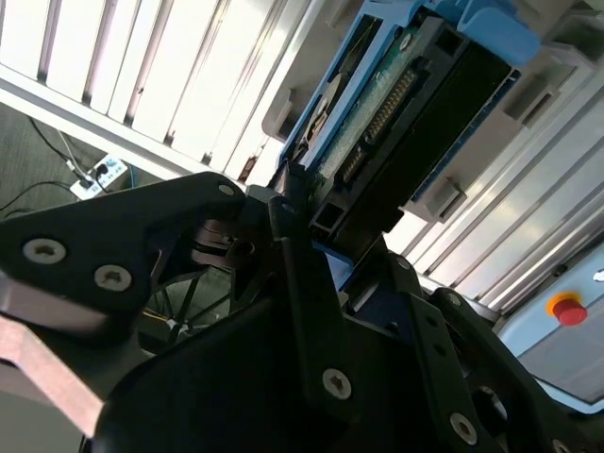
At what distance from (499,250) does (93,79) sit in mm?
452

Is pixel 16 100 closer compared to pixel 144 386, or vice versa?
pixel 144 386

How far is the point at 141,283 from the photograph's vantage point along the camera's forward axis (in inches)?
2.73

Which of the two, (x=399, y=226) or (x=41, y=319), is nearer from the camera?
(x=41, y=319)

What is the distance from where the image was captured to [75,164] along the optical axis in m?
1.271

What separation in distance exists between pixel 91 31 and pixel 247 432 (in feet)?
1.199

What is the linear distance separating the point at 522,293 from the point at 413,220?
0.178m

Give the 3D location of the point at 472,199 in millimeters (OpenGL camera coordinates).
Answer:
(180, 26, -389)

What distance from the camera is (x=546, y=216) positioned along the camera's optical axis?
1.304 feet

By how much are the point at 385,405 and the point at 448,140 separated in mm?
72

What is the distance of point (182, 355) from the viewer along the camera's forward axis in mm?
64

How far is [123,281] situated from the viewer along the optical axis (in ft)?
0.222

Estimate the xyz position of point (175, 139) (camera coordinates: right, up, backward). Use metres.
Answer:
(-0.122, 0.083, -0.363)

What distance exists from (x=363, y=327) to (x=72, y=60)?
0.362m

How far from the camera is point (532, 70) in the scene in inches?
12.25

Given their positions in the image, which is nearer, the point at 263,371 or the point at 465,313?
the point at 263,371

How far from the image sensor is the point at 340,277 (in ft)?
0.426

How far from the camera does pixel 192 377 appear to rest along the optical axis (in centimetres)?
6.1

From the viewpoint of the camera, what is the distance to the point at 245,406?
0.201 feet

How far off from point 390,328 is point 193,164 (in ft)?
1.034

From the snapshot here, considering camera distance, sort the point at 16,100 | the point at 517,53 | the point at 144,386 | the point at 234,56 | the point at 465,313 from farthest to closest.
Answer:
1. the point at 16,100
2. the point at 234,56
3. the point at 465,313
4. the point at 517,53
5. the point at 144,386

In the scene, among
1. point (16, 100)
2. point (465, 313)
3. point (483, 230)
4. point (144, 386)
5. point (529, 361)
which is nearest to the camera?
point (144, 386)

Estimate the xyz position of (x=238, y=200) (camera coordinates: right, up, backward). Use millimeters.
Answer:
(-18, 7, -109)
